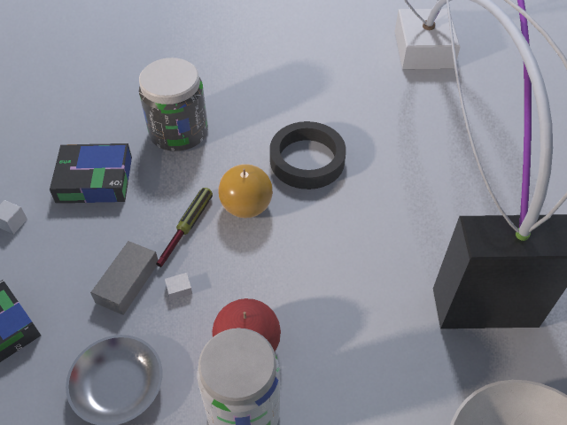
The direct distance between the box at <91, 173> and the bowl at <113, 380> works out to 0.275 meters.
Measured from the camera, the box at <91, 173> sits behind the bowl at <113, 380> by 0.141 meters.
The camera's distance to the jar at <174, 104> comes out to 0.813 meters.
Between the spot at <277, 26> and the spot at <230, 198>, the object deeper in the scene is the spot at <277, 26>.
